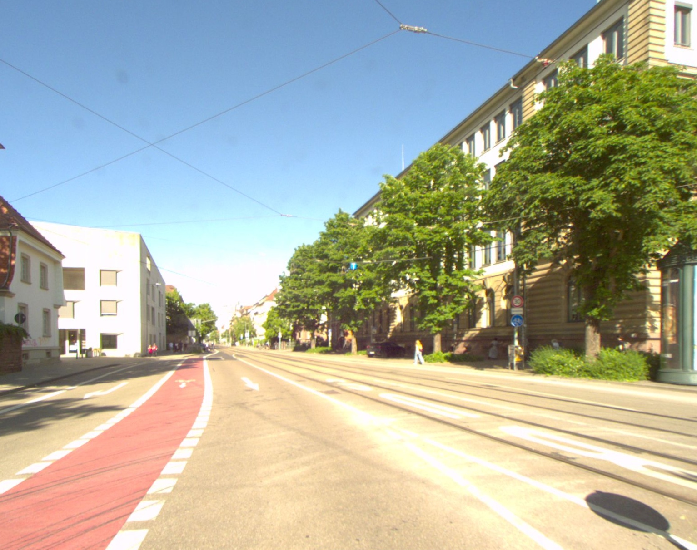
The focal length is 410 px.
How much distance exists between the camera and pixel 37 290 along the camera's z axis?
978 inches

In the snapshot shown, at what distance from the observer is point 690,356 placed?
14834 millimetres

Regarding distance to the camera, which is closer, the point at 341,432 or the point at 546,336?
the point at 341,432

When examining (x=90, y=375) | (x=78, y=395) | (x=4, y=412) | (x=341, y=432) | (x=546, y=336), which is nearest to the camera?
(x=341, y=432)

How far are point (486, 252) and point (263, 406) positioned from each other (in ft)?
93.0

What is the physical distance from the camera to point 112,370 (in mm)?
23736

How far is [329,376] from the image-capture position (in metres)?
18.5

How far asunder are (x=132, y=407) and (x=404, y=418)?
7.24 m

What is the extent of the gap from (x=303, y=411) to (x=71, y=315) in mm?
42562

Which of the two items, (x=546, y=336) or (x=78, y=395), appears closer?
(x=78, y=395)

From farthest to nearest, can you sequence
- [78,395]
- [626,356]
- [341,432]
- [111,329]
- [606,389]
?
[111,329]
[626,356]
[606,389]
[78,395]
[341,432]

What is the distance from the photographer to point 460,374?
67.0ft

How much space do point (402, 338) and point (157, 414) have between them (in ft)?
125

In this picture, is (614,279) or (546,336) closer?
(614,279)

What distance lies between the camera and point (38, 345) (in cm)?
2444

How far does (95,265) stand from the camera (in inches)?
1665

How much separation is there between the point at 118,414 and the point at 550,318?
1011 inches

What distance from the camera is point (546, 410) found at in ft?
32.2

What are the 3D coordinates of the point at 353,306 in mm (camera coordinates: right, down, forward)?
(223, 3360, 42701)

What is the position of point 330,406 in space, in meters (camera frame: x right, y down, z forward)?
(-0.49, 3.35, 10.20)

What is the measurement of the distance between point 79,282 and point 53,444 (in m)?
42.9

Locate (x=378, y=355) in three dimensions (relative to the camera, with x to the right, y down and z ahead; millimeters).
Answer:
(2652, 7676, 39054)

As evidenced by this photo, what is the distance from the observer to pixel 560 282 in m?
27.0
